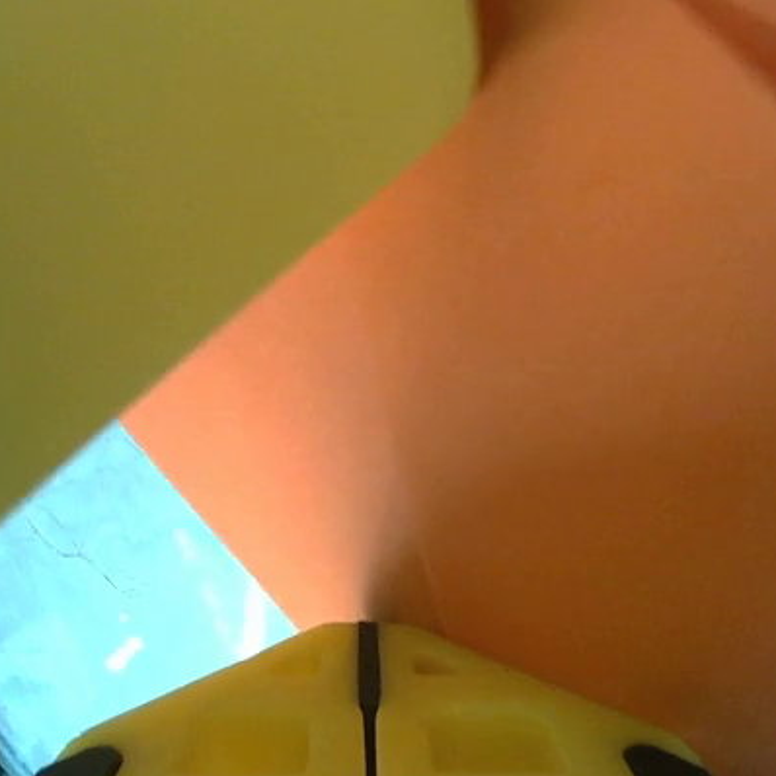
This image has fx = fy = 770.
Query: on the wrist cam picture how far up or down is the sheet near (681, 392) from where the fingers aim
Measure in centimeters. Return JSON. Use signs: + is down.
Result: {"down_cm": -4.7}
